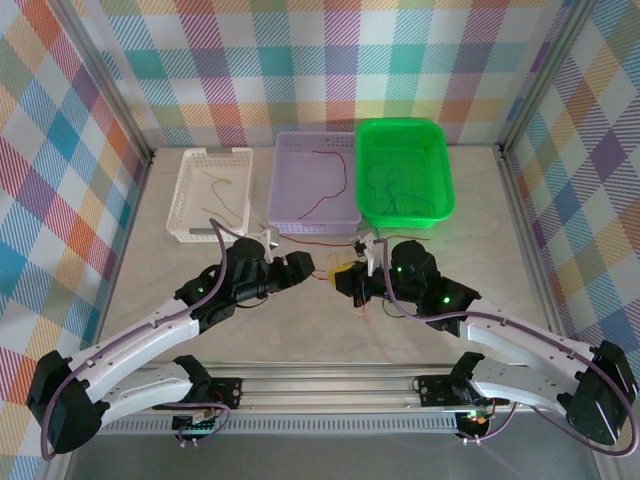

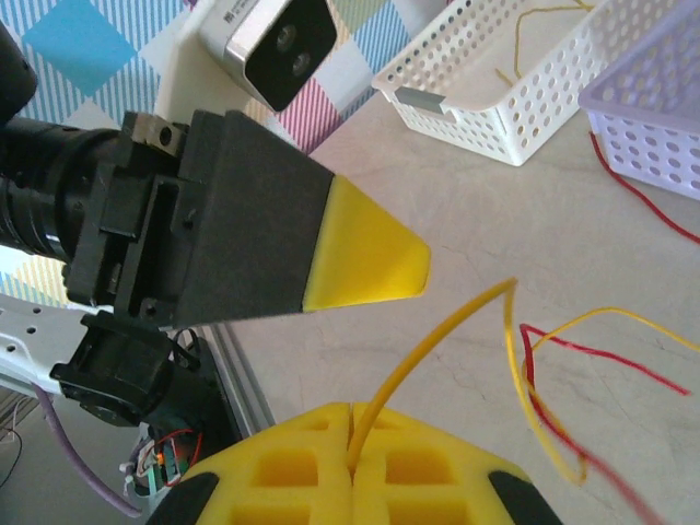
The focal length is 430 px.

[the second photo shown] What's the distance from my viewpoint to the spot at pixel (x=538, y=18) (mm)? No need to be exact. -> 541 millimetres
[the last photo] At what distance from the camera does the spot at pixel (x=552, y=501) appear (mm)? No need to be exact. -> 249 millimetres
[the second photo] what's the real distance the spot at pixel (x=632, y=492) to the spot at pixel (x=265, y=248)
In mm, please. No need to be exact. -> 253 millimetres
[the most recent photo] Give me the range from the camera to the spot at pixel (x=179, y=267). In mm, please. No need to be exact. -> 121 millimetres
